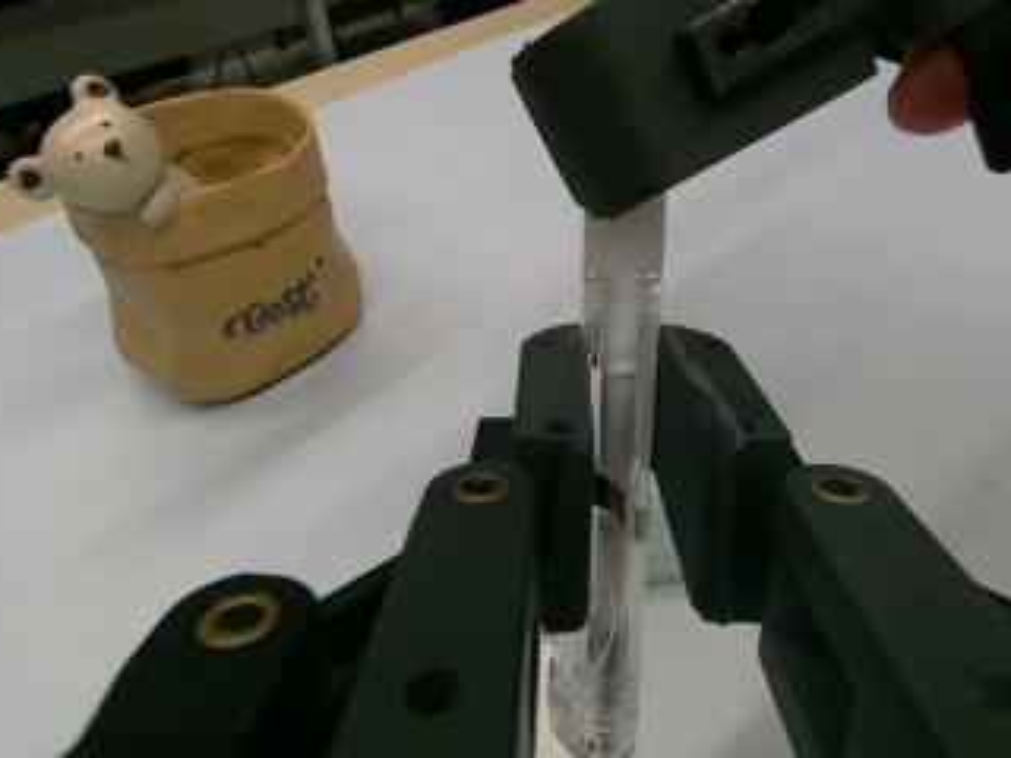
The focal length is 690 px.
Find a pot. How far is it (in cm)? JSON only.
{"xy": [225, 257], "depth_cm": 20.5}
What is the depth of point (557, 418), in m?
0.08
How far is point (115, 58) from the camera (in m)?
1.47
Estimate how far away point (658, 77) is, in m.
0.09
